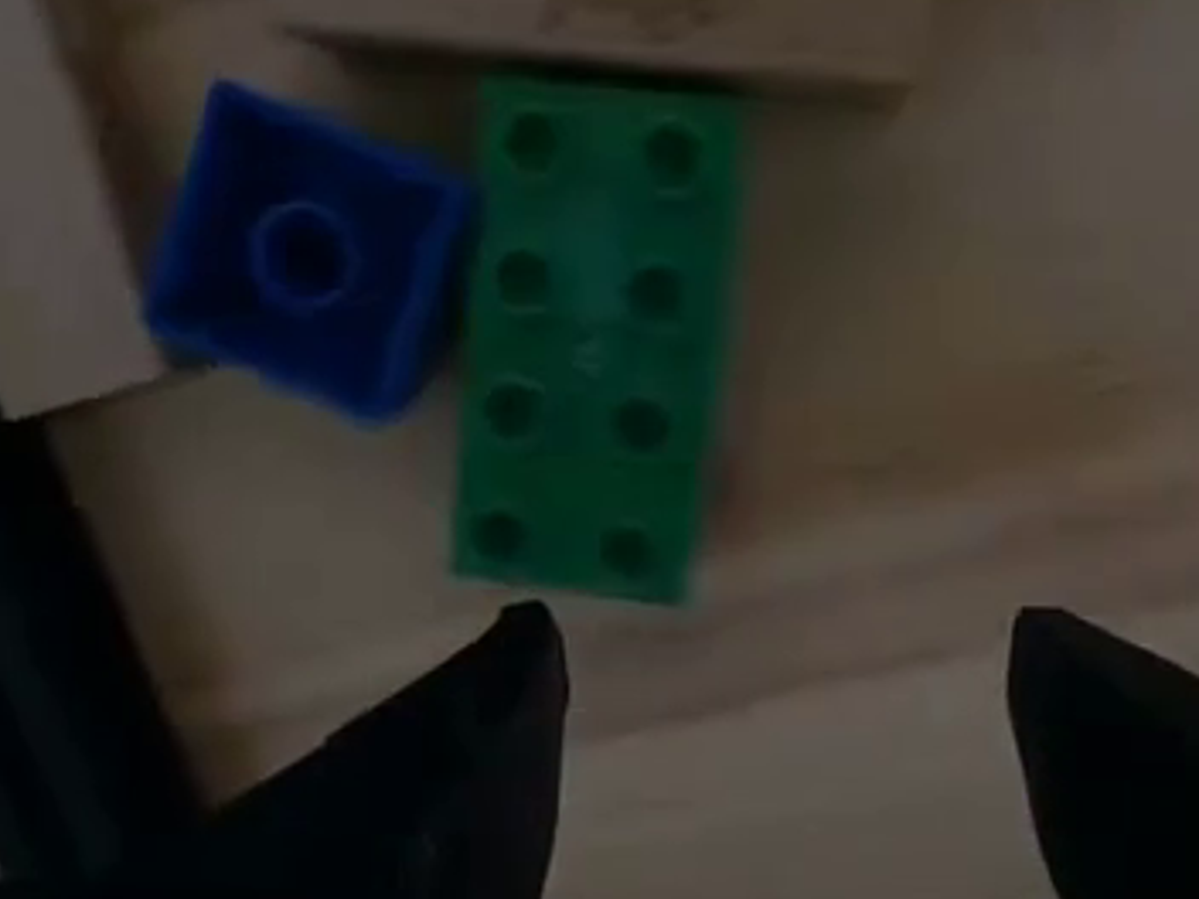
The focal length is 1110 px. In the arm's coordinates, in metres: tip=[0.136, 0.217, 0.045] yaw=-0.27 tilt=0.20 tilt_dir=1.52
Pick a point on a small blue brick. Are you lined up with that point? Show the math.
Small blue brick: at (301, 284)
Where the gripper would land: (788, 549)
Gap right in the picture ~ -0.061 m
Gap up in the picture ~ 0.039 m
Picture right, in the arm's axes = (cos(yaw), sin(yaw)) = (cos(-0.27), sin(-0.27)) = (0.964, -0.267)
Picture up, in the arm's axes = (-sin(yaw), cos(yaw)) = (0.267, 0.964)
Move = gap right * picture right + gap up * picture up = -0.061 * (0.964, -0.267) + 0.039 * (0.267, 0.964) = (-0.048, 0.054) m
Goal = tip + move = (0.136, 0.217) + (-0.048, 0.054) = (0.088, 0.271) m
Length of the move = sqrt((-0.048)**2 + 0.054**2) = 0.072 m
Lined up (within 0.02 m)? 0.072 >= 0.02, so no
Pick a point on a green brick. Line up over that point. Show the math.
Green brick: at (590, 328)
Where the gripper would land: (788, 549)
Gap right in the picture ~ -0.025 m
Gap up in the picture ~ 0.033 m
Picture right, in the arm's axes = (cos(yaw), sin(yaw)) = (cos(-0.27), sin(-0.27)) = (0.964, -0.267)
Picture up, in the arm's axes = (-sin(yaw), cos(yaw)) = (0.267, 0.964)
Move = gap right * picture right + gap up * picture up = -0.025 * (0.964, -0.267) + 0.033 * (0.267, 0.964) = (-0.015, 0.038) m
Goal = tip + move = (0.136, 0.217) + (-0.015, 0.038) = (0.121, 0.255) m
Length of the move = sqrt((-0.015)**2 + 0.038**2) = 0.041 m
Lined up before the move (within 0.02 m)? 0.041 >= 0.02, so no
